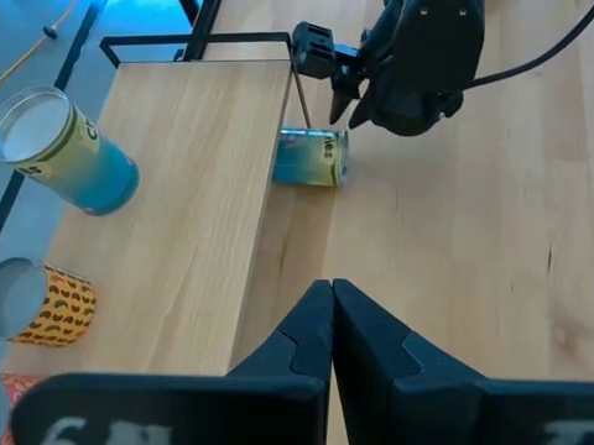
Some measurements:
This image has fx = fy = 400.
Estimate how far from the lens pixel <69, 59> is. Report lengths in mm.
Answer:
2042 mm
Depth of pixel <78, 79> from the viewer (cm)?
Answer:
197.5 cm
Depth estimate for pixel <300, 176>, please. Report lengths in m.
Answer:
0.475 m
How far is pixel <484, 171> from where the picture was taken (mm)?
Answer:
477 mm
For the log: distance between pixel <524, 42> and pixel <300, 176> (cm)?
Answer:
35.9 cm
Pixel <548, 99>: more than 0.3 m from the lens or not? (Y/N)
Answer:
Y
